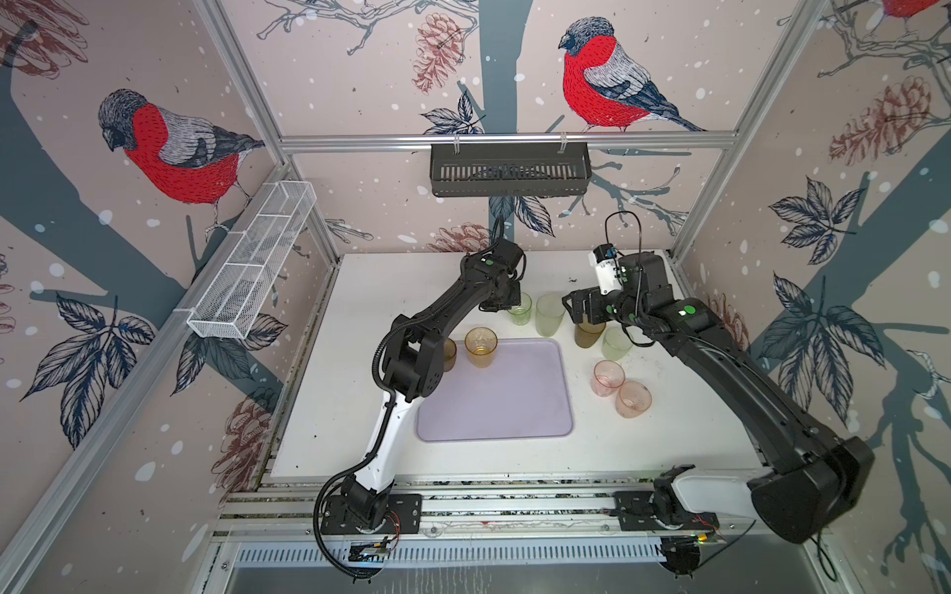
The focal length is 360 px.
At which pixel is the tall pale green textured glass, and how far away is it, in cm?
(548, 314), 93.1 cm
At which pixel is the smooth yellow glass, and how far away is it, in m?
(481, 342), 0.981 m
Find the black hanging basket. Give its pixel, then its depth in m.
(536, 169), 1.077 m
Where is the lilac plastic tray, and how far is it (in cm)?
(499, 389), 91.7 cm
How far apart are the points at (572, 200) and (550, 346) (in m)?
0.464
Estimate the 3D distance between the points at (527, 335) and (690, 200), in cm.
65.9
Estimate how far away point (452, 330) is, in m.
0.662
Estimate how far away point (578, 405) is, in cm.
89.0
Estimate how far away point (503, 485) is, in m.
0.805
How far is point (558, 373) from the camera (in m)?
0.948
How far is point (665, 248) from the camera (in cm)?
126.9
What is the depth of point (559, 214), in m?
1.164
